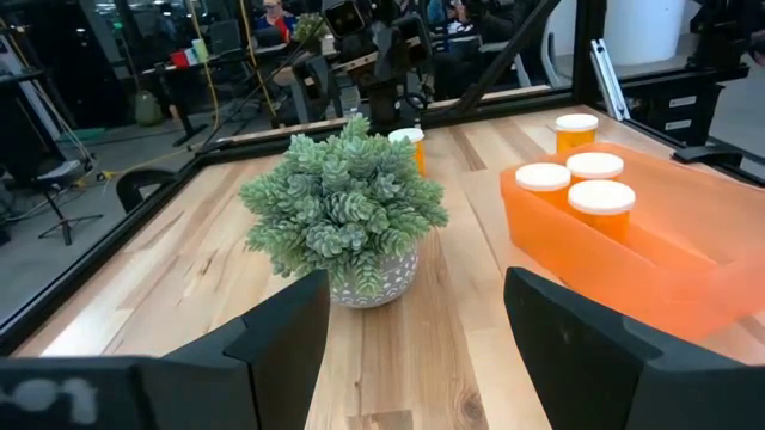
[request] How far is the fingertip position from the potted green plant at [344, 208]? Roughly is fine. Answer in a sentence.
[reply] The potted green plant at [344, 208] is located 154 mm from the end effector's fingertips.
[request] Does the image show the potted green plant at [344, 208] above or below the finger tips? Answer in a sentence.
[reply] In the image, the potted green plant at [344, 208] is above the finger tips.
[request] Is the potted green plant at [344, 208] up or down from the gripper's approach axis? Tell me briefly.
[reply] Move the gripper down.
